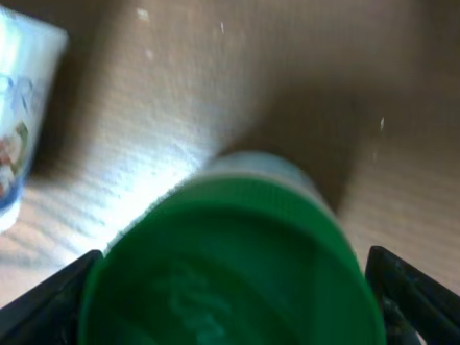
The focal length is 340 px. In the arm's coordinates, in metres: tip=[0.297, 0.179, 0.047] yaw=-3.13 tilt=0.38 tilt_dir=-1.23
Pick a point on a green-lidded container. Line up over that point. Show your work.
Green-lidded container: pixel (230, 271)
Where the gripper would land: (229, 280)
Error right in the picture ≈ 0.003 m
Error up in the picture ≈ 0.012 m
Picture right, in the arm's axes = (cos(yaw), sin(yaw)) = (cos(-3.13), sin(-3.13)) = (-1.000, -0.012)
Picture up, in the arm's axes = (-sin(yaw), cos(yaw)) = (0.012, -1.000)
Move = error right × picture right + error up × picture up = 0.003 × (-1.000, -0.012) + 0.012 × (0.012, -1.000) = (-0.003, -0.012) m
Target = tip + move = (0.297, 0.179) + (-0.003, -0.012) = (0.294, 0.167) m
Length of the move = √((-0.003)² + (-0.012)²) = 0.012 m
Lined up to begin with (within 0.02 m)? 0.012 < 0.02, so yes
